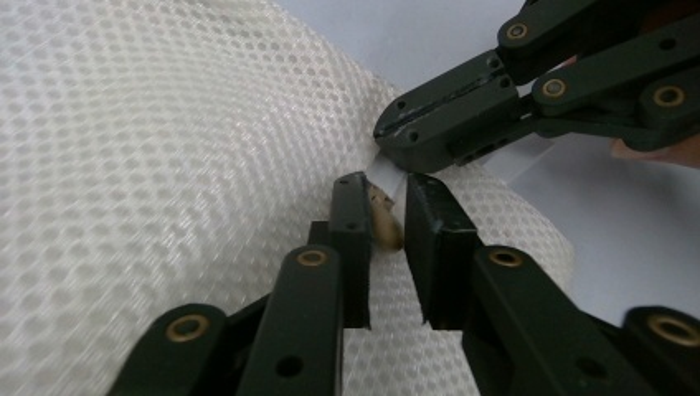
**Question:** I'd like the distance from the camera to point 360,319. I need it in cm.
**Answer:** About 7.3cm.

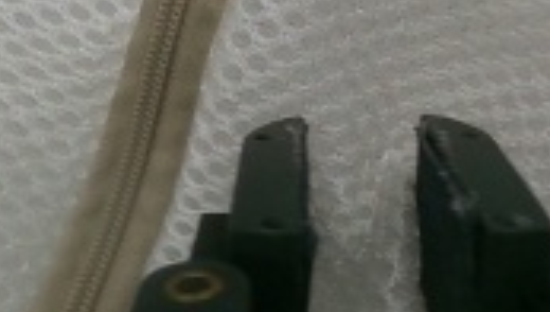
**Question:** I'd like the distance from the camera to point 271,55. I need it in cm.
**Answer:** About 10.3cm.

